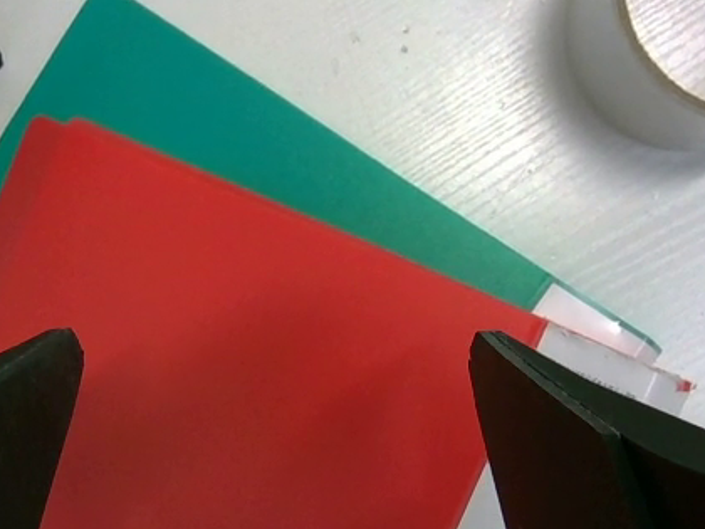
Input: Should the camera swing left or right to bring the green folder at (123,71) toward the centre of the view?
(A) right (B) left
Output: B
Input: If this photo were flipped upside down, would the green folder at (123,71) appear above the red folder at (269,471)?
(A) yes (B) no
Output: B
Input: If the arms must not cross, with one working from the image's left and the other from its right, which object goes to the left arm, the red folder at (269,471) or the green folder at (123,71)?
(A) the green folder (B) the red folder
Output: A
